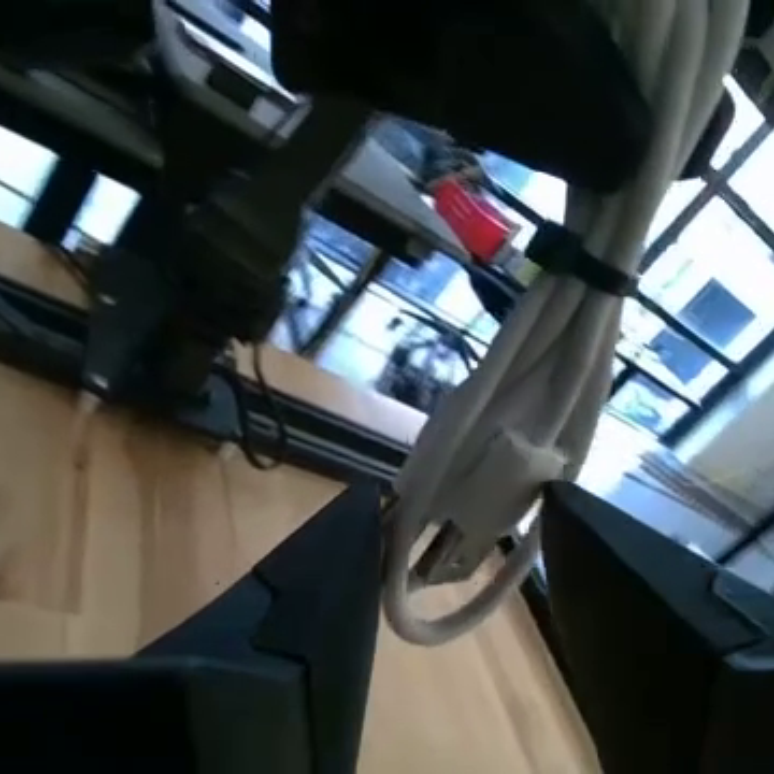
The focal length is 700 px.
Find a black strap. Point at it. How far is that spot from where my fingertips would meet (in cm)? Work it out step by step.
Where the fingertips would meet: at (472, 505), depth ≈ 10.9 cm
Black strap: at (555, 250), depth ≈ 9.6 cm
Forward = object depth - fingertip depth = 9.6 - 10.9 = -1.3 cm
Right of the fingertips ≈ 1.0 cm
Down from the fingertips ≈ -3.7 cm
Distance = √(forward² + right² + down²) = √((-1.3)² + 1.0² + (-3.7)²) = 4.0 cm
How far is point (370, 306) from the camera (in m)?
3.387
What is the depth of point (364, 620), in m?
0.086
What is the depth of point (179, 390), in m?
0.515
